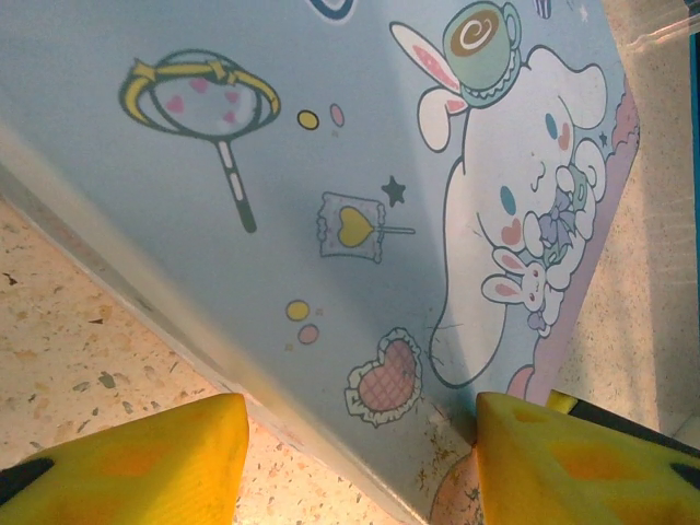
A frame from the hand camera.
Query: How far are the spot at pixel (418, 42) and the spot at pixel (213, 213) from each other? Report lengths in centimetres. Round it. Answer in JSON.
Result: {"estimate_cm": 6}
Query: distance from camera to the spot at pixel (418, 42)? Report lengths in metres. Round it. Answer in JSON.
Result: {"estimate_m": 0.09}
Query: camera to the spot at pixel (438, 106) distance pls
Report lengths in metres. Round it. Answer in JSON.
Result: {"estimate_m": 0.09}
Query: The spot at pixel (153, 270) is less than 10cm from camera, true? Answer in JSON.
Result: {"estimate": true}
